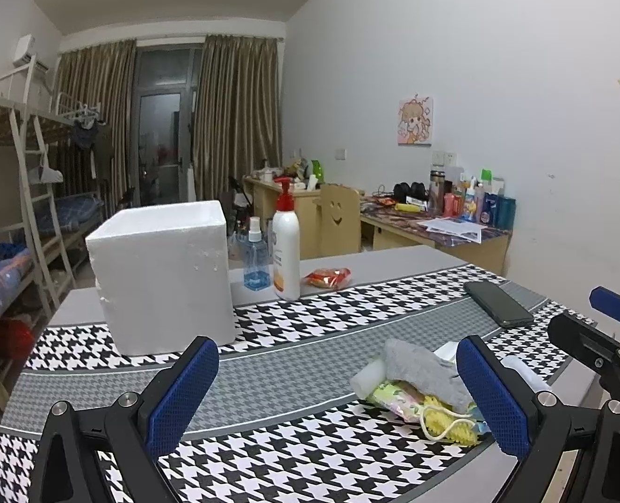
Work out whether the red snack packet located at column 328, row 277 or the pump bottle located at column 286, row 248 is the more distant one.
red snack packet
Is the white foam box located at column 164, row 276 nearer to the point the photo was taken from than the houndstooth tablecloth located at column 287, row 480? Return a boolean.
false
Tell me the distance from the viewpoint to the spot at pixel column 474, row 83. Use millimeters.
1111
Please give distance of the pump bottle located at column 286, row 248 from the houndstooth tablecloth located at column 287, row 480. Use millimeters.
327
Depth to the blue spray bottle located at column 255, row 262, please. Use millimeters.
503
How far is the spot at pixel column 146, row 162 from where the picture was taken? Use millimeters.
3287
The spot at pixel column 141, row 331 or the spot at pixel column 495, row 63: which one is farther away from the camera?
spot at pixel column 495, row 63
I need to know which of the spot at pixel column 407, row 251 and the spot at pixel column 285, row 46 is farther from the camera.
spot at pixel column 285, row 46
